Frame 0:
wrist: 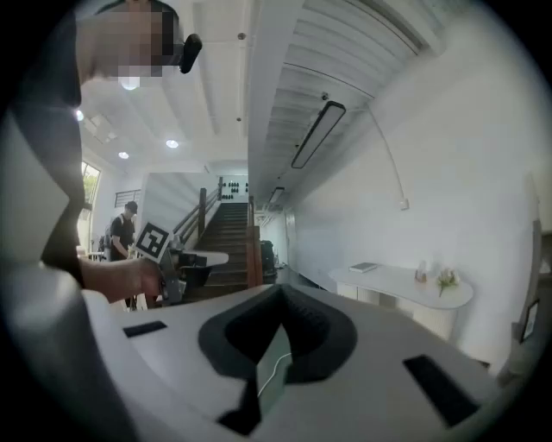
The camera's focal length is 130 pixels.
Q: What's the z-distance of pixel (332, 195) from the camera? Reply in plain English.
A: The range from the camera to pixel (332, 195) is 2.12m.
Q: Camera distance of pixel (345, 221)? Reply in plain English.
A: Pixel (345, 221) lies at roughly 1.81m from the camera.
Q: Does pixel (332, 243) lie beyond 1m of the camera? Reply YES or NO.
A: YES.
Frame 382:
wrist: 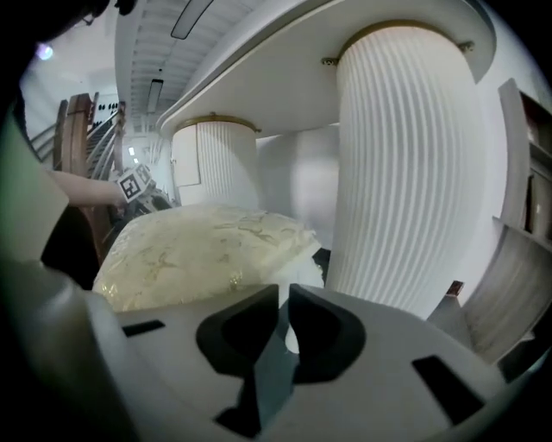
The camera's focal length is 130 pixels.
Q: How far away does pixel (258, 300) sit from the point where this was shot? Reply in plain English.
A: The image puts pixel (258, 300) at a depth of 0.08m.
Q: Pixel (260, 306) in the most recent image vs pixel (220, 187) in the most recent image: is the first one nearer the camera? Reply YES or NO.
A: YES.
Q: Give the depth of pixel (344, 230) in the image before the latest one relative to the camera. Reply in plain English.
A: Pixel (344, 230) in the image before the latest one has a depth from the camera of 1.82m.
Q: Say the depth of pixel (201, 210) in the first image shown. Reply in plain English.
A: Measured from the camera, pixel (201, 210) in the first image shown is 3.50m away.
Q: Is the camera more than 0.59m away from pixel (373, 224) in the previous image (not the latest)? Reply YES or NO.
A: YES.
